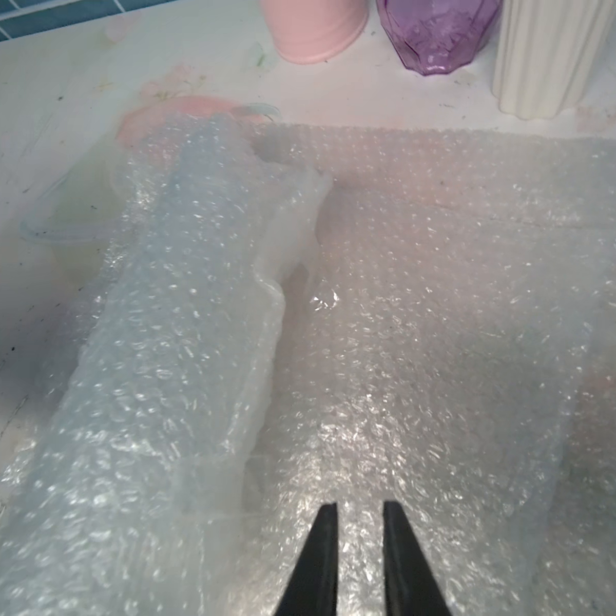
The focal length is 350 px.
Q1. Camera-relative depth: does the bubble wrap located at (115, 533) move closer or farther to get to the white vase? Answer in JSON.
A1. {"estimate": "farther"}

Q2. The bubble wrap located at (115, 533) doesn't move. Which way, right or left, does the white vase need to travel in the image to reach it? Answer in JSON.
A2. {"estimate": "left"}

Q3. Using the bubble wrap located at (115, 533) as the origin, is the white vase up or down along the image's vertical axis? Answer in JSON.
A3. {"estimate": "up"}

